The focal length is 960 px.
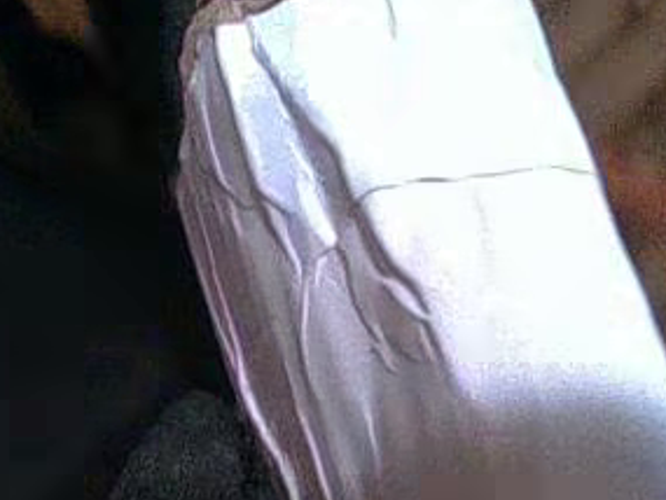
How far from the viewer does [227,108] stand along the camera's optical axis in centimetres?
7.1

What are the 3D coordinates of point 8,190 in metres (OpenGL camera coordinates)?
(-0.292, 0.054, -0.845)

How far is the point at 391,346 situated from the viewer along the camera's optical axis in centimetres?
6.2

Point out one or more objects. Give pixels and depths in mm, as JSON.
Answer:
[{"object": "crumpled white wrapper", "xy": [433, 269], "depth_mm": 61}]

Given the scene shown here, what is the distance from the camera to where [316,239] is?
2.60 inches

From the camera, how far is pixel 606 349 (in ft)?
0.197

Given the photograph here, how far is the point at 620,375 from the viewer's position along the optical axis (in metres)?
0.060

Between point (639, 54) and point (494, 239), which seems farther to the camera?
point (639, 54)

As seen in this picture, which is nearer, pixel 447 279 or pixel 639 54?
pixel 447 279

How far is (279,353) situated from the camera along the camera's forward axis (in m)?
0.068

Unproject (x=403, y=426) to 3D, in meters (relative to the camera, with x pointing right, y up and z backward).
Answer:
(0.004, -0.011, -0.061)

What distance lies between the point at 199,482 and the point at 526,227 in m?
0.032

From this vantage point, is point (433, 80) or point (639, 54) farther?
point (639, 54)

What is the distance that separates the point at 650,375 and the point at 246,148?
31mm

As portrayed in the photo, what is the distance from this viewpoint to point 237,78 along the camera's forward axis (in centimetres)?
7.0

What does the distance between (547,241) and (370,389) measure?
0.048 feet

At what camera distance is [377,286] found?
63mm

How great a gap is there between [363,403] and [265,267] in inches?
0.51
